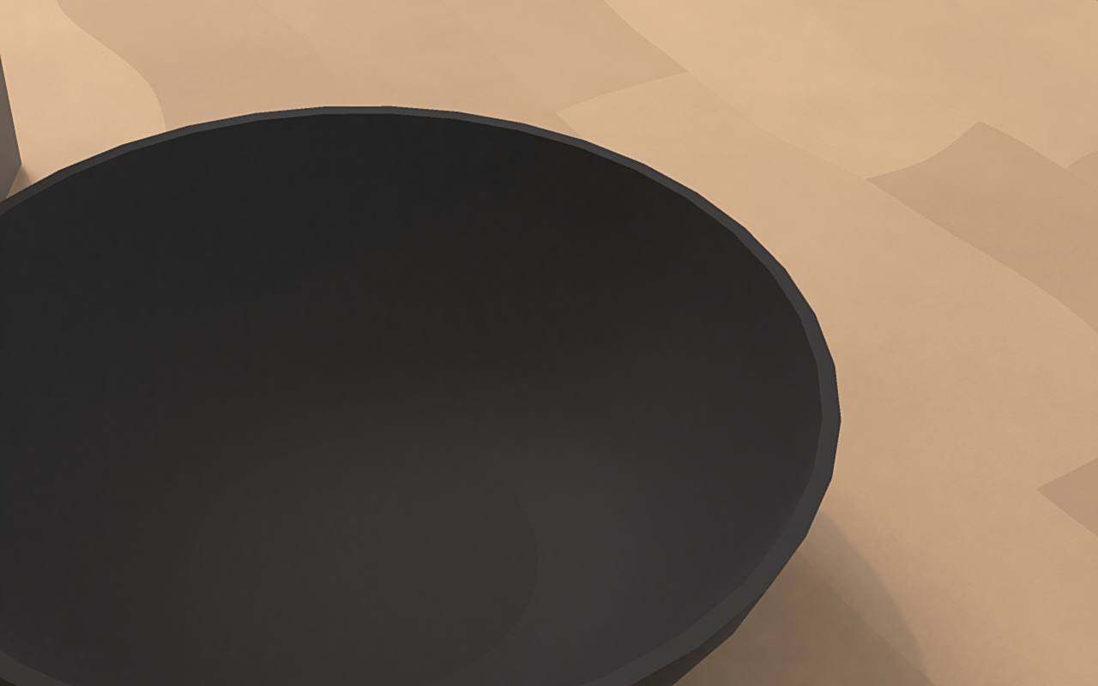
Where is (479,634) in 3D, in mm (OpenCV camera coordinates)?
(-12, 52, 268)

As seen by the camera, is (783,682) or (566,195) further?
(566,195)

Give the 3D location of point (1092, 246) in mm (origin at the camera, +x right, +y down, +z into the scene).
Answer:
(136, -24, 379)

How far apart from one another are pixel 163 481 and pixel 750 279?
11.8 centimetres

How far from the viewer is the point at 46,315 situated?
0.284 meters

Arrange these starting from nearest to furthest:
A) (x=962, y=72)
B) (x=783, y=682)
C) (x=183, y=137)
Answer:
(x=783, y=682), (x=183, y=137), (x=962, y=72)

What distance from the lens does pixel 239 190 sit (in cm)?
30.8

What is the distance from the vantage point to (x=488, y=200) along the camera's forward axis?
313 mm

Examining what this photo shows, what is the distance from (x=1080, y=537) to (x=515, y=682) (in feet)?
0.393

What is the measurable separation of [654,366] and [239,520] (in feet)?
0.278

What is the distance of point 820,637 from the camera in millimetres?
276

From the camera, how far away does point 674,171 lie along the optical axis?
397 mm

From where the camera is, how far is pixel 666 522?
0.276m

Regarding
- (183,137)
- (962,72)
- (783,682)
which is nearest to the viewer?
(783,682)

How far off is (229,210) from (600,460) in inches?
3.57

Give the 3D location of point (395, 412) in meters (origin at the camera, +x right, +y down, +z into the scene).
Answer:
(-0.031, 0.014, 0.310)

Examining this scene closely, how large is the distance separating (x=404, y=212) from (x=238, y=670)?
10.3 cm

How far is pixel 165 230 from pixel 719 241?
11.0 cm

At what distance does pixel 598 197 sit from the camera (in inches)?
11.95

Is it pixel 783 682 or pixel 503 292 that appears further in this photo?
pixel 503 292

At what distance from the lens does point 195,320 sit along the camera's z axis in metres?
0.305

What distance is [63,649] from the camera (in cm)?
24.3
